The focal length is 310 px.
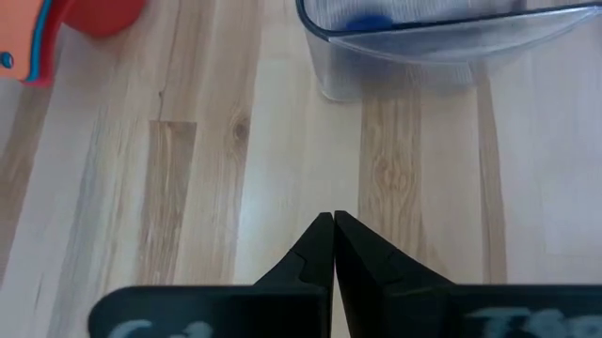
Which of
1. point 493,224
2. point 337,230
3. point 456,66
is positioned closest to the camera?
point 337,230

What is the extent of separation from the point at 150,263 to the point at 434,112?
0.808 feet

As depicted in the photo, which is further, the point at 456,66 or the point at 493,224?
the point at 456,66

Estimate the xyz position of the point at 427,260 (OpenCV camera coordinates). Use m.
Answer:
(0.088, 0.063, 0.217)

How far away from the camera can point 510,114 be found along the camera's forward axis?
23.5cm

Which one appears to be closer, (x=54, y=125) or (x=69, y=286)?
(x=69, y=286)

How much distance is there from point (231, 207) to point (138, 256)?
7.9 cm

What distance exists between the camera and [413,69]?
0.810 feet

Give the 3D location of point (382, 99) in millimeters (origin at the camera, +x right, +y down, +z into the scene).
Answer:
(63, -58, 243)

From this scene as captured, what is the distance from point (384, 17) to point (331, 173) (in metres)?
0.143

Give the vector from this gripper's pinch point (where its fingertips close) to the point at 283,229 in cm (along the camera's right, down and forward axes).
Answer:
(-2.5, 2.3, 11.7)

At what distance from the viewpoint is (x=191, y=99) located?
25.1 centimetres

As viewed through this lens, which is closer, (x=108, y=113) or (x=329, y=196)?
(x=329, y=196)

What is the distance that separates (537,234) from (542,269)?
25 millimetres

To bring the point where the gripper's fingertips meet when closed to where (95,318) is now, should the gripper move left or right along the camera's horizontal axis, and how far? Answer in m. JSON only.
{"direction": "left", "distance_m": 0.035}

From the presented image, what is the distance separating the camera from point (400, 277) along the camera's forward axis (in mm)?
61

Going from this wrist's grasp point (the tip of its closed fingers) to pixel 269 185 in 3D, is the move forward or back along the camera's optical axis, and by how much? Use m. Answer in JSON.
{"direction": "forward", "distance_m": 0.124}

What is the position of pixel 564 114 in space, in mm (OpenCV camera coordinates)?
(202, -45, 233)

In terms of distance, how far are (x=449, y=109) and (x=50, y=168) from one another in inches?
12.75

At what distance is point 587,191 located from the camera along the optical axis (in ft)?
0.725

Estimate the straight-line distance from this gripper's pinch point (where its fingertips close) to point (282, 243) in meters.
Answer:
0.122

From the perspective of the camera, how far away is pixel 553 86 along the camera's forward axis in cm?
23.8

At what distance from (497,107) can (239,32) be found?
0.220 meters

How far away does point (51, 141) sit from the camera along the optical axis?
24.9cm

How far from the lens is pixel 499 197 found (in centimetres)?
22.3

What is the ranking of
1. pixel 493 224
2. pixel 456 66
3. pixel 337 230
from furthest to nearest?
pixel 456 66 > pixel 493 224 > pixel 337 230

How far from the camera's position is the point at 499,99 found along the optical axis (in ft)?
0.781
